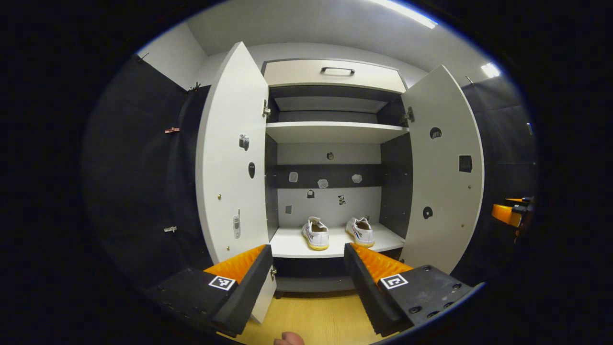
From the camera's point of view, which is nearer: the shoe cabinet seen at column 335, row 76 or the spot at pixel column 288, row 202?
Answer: the shoe cabinet seen at column 335, row 76
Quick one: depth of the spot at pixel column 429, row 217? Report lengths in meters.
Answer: approximately 0.303m
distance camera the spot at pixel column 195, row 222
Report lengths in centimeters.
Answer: approximately 75.3cm
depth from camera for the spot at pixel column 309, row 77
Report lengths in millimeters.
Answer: approximately 414mm
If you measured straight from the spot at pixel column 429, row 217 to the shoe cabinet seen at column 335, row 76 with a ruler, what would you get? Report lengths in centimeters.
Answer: approximately 57.1cm
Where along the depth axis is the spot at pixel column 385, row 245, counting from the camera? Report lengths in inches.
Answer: approximately 16.5in
